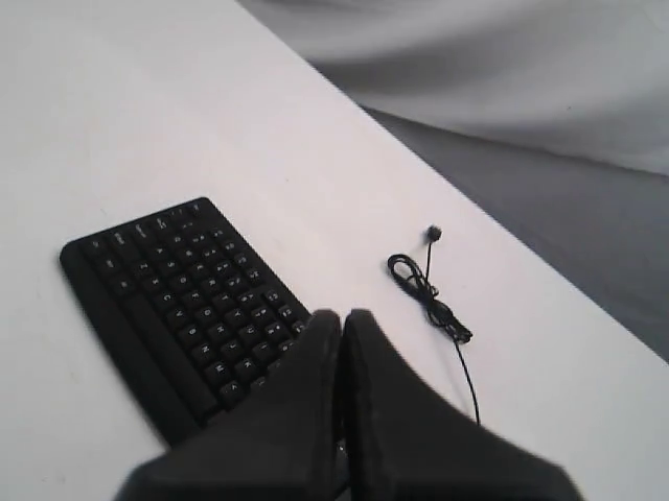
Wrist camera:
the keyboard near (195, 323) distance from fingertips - 31.3 cm
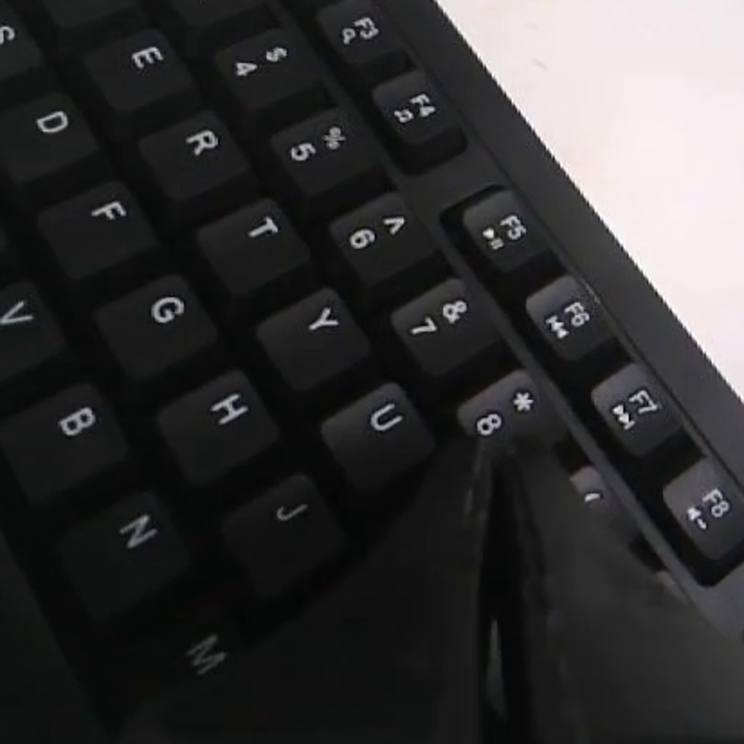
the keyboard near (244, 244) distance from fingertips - 6.4 cm
